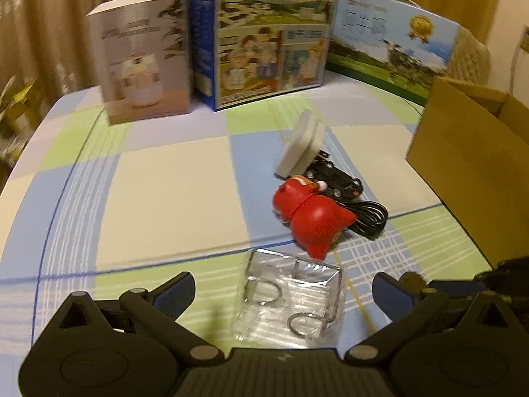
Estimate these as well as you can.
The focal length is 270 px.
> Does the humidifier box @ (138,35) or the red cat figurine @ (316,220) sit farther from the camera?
I'd go with the humidifier box.
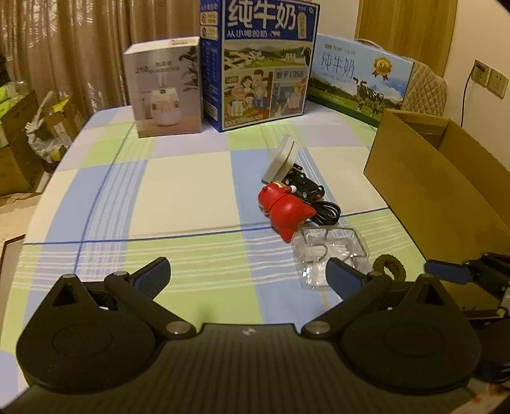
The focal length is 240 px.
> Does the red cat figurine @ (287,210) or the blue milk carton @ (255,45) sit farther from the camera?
I'd go with the blue milk carton.
